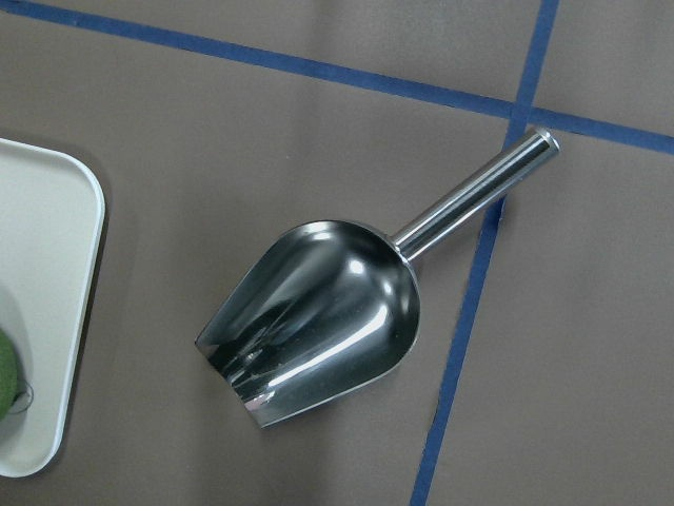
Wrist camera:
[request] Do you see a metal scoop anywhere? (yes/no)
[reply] yes
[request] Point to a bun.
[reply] I can't find the bun in this picture.
